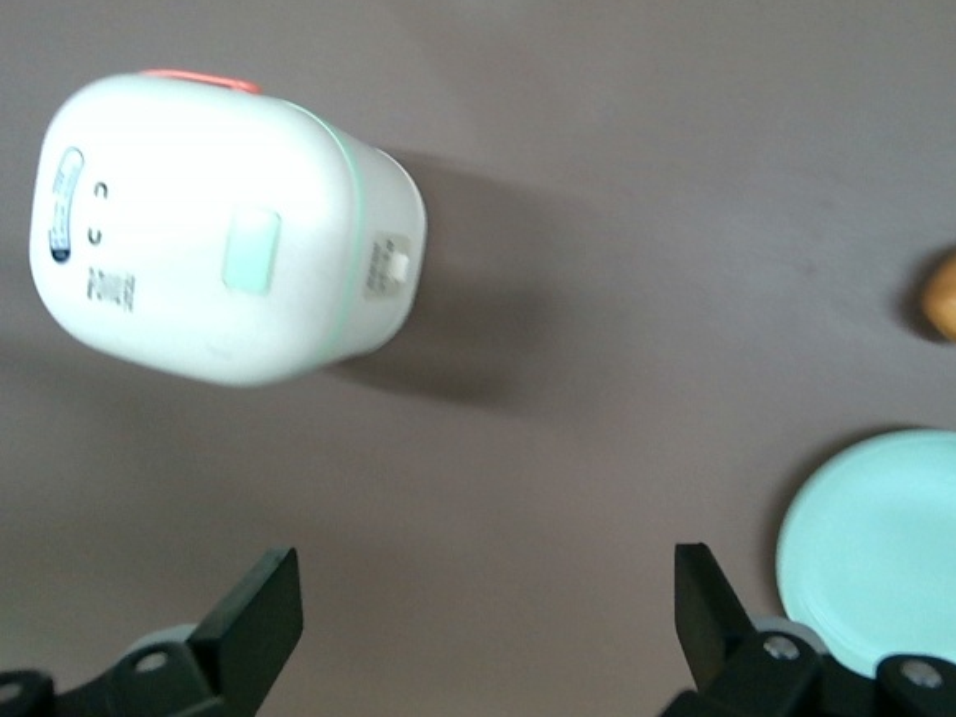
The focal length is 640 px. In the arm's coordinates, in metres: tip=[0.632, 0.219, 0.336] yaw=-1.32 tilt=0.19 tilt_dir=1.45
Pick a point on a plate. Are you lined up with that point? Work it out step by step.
Plate: pixel (920, 559)
Spot straight below the gripper: (602, 366)
Error right in the image ≈ 0.224 m
Error up in the image ≈ -0.137 m
Image right, in the arm's axes = (cos(yaw), sin(yaw)) = (cos(-1.32), sin(-1.32)) = (0.248, -0.969)
Image up, in the arm's axes = (-sin(yaw), cos(yaw)) = (0.969, 0.248)
Move = error right × image right + error up × image up = 0.224 × (0.248, -0.969) + (-0.137) × (0.969, 0.248) = (-0.077, -0.251) m
Target = tip + move = (0.632, 0.219) + (-0.077, -0.251) = (0.555, -0.032) m
Length of the move = √((-0.077)² + (-0.251)²) = 0.263 m
Lined up (within 0.02 m)? 0.263 ≥ 0.02, so no
